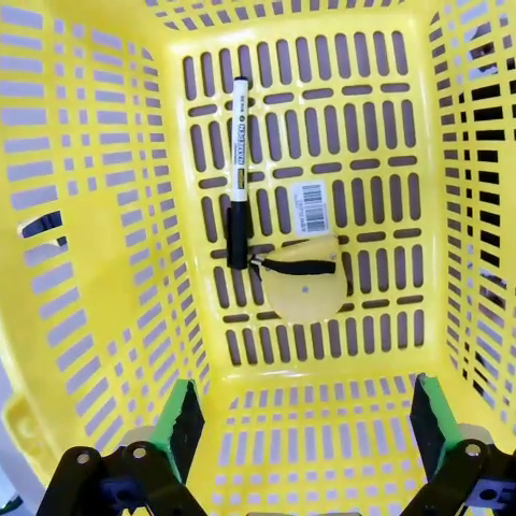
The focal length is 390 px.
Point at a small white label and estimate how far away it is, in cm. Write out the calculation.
Location: (310, 203)
Edge pixels: (308, 183), (313, 234)
Size in the image = √((313 − 308)² + (234 − 183)²) = 51 px
Real size ≈ 3.7 cm
Distance = focal length × real size ÷ size in the image = 390 × 3.7 ÷ 51 = 28.3 cm
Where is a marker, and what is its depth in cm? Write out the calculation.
Location: (239, 217)
Edge pixels: (237, 77), (237, 269)
Size in the image = 269 − 77 = 192 px
Real size ≈ 13.4 cm
Distance = focal length × real size ÷ size in the image = 390 × 13.4 ÷ 192 = 27.2 cm
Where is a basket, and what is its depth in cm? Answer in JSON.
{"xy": [468, 133], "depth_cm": 21.2}
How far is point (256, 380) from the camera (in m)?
0.316
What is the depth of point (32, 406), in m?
0.123
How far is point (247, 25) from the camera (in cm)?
23.5
